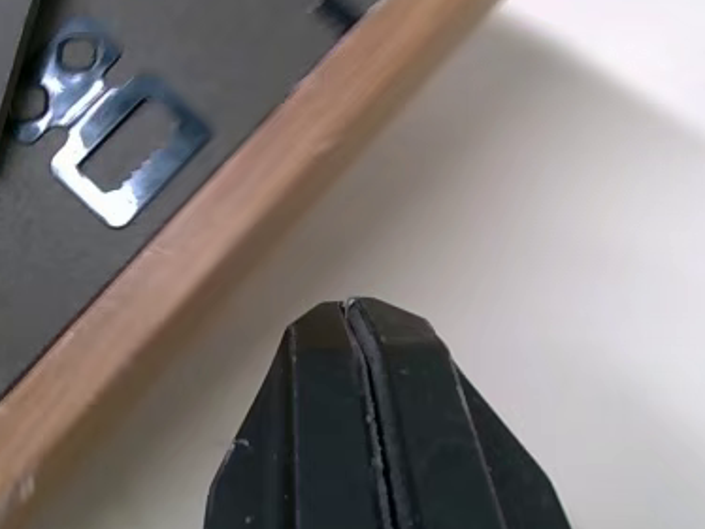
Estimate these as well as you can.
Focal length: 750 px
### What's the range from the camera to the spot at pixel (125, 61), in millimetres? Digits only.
110

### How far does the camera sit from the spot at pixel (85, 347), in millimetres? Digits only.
97

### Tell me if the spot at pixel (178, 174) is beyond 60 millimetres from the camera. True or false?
true

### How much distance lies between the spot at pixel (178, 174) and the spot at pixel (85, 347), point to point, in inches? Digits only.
1

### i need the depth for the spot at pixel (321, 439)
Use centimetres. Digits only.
7

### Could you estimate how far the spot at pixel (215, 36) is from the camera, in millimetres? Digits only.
111

